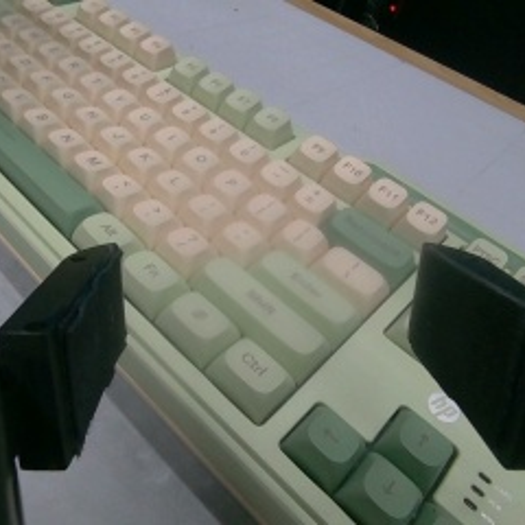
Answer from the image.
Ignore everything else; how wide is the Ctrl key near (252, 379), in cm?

Approx. 2.1 centimetres

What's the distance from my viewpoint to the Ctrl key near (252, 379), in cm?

Approx. 13.8 centimetres

